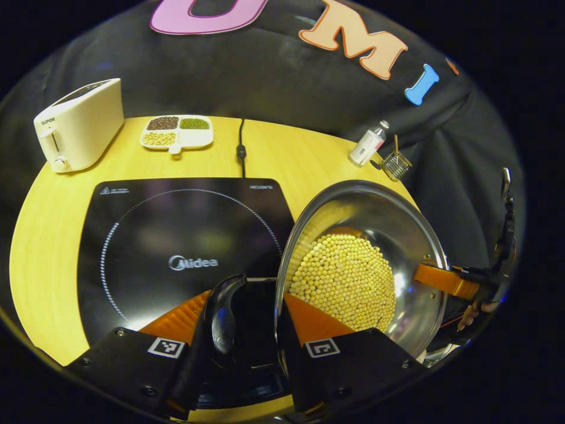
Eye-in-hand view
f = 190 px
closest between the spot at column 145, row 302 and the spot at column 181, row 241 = the spot at column 145, row 302
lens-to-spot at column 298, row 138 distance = 50.4 cm
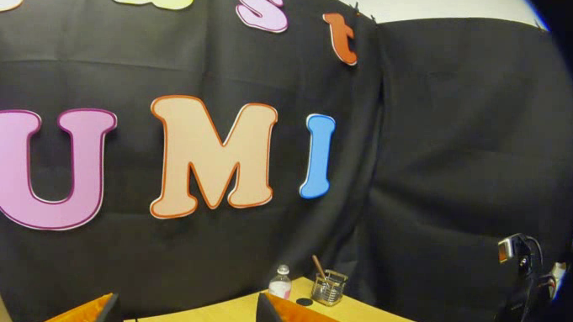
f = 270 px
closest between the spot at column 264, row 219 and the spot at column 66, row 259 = the spot at column 66, row 259
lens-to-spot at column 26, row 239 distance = 33.5 cm
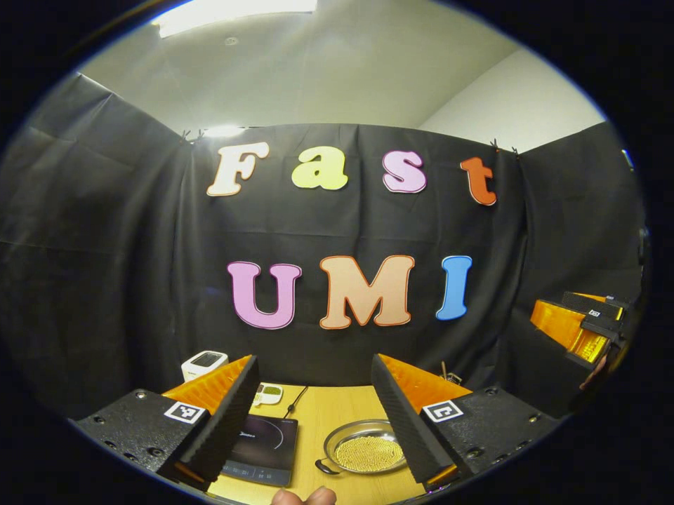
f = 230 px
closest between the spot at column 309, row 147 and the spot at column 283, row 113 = the spot at column 309, row 147
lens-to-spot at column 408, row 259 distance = 79.3 cm
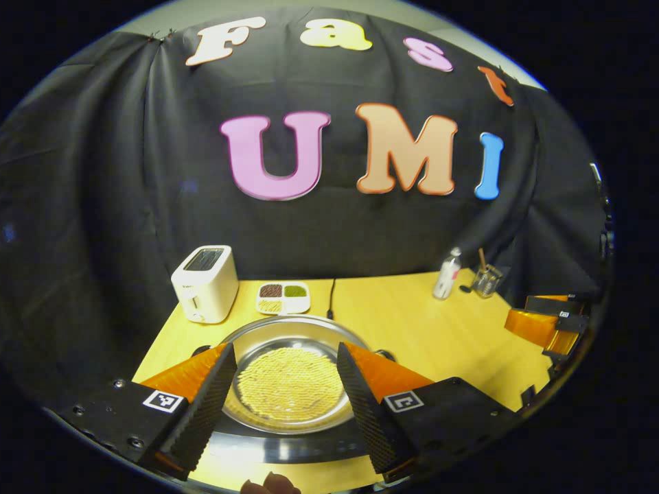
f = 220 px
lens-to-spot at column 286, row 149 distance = 54.1 cm
